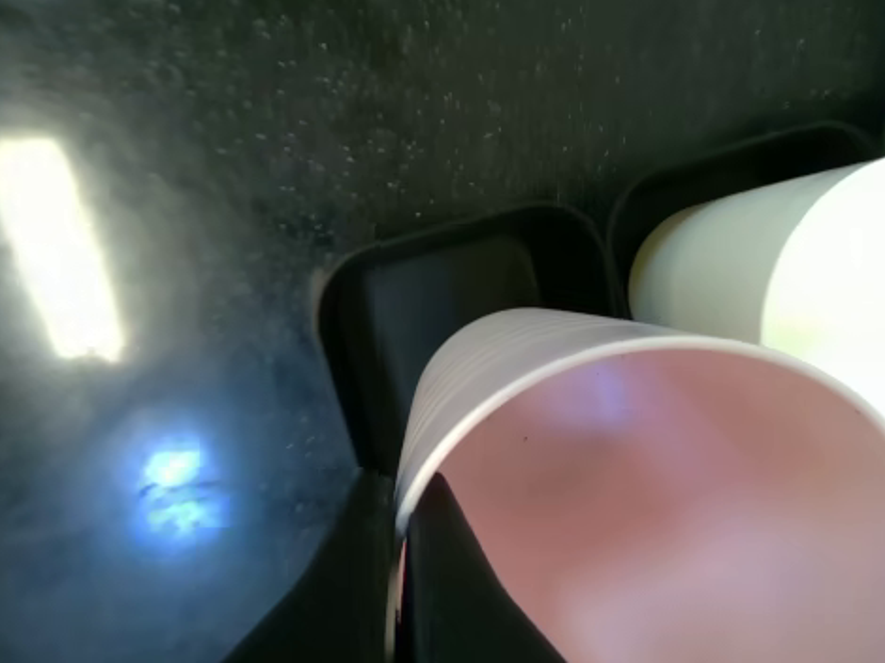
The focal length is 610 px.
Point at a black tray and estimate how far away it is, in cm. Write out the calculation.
Position in the image: (420, 285)
Edges: (337, 391), (579, 215)
Apparent span = sqrt((579 - 337)**2 + (391 - 215)**2) = 299 px
Actual span ~ 10.4 cm
Distance = focal length * actual span / apparent span = 610 * 10.4 / 299 = 21.2 cm
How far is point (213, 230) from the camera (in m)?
0.205
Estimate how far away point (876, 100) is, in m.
0.238
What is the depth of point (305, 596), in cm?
6.7
